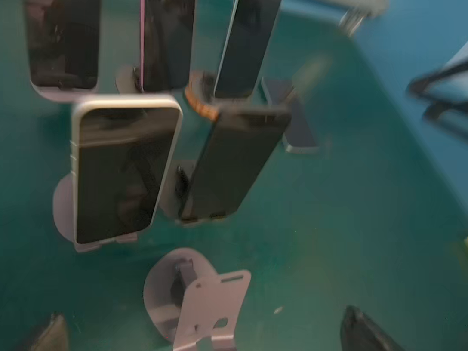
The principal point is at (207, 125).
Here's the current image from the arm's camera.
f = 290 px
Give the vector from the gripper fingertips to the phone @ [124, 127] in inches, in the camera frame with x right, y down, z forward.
(-1.8, -2.6, 3.2)

